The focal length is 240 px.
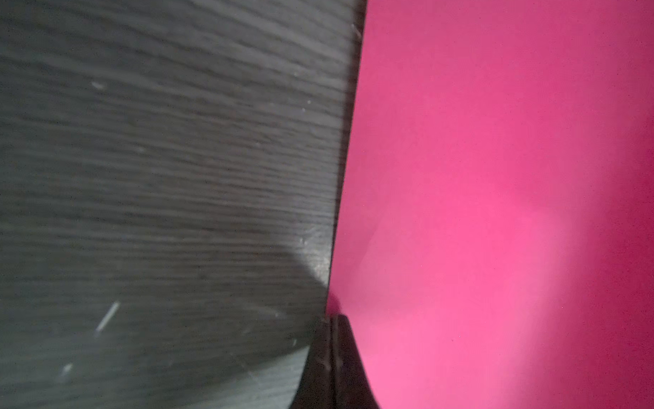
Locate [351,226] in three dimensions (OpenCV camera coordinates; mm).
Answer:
(9, 7, 87)

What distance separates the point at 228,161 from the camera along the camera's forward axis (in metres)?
0.065

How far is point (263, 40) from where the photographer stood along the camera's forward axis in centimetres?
6.0

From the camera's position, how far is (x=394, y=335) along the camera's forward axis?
10.7 centimetres

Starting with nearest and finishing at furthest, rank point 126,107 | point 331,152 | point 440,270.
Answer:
point 126,107 < point 331,152 < point 440,270

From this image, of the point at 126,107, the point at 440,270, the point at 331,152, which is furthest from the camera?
the point at 440,270

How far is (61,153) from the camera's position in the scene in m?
0.052

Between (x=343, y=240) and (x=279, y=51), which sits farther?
(x=343, y=240)

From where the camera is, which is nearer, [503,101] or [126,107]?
[126,107]

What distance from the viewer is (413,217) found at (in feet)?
0.305

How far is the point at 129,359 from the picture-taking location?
0.229ft

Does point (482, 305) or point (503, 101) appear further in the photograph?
point (482, 305)

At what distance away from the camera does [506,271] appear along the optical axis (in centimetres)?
11.4

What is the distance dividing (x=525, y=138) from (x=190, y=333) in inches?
5.37

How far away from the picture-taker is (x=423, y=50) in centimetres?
7.3

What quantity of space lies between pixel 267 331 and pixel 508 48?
124mm

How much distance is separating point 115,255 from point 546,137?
15.3 centimetres

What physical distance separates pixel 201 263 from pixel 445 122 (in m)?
0.090

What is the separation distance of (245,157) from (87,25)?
3.9cm

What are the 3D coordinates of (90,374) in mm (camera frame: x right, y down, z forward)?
(-65, 44, 67)

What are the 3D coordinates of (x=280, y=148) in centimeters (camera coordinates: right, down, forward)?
(-1.3, -1.5, 7.0)

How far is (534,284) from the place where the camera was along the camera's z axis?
0.122m

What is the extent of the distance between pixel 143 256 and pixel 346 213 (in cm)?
6.0
